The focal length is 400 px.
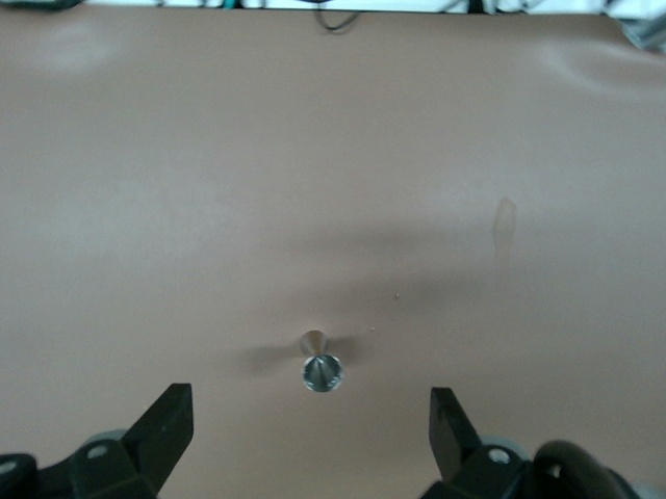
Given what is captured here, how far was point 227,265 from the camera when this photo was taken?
0.568m

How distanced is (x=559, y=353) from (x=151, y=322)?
24.85 inches

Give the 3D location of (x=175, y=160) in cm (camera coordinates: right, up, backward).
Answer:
(-22.0, 12.7, -54.8)

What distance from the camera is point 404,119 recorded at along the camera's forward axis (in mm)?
588

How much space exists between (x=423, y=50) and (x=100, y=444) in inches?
24.47

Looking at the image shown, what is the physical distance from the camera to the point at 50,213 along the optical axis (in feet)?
1.742

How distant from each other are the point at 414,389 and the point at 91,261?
0.501 m

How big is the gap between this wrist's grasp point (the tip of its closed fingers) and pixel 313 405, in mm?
467

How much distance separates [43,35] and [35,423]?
51.6 cm

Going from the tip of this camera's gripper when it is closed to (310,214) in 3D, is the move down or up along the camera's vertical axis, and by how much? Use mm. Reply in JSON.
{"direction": "up", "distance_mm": 118}

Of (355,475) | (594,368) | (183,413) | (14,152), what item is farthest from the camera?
(594,368)

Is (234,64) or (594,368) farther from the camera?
(594,368)

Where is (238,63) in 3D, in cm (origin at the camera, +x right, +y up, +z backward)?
(-13.4, 26.1, -55.1)

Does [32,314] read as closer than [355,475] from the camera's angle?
Yes

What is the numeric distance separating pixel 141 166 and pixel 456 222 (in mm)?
457

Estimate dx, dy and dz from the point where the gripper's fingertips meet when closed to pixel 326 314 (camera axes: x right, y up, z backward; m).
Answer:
(-0.004, -0.027, -0.428)

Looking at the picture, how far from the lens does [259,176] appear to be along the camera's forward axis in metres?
0.566

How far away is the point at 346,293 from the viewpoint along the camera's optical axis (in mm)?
595

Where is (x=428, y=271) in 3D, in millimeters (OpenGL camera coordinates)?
(139, -27, -610)

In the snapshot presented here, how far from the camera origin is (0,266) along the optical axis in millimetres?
527

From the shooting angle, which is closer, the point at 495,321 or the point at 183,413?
the point at 183,413

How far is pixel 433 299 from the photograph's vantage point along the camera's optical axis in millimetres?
615

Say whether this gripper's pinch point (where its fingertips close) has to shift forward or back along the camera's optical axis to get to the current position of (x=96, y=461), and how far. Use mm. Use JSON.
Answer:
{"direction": "back", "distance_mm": 64}

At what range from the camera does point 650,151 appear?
2.130 feet

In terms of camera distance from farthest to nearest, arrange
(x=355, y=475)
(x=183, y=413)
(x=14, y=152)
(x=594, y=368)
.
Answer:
(x=594, y=368) > (x=355, y=475) > (x=14, y=152) > (x=183, y=413)

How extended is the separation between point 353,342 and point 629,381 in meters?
0.482

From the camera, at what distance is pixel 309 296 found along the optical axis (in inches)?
23.13
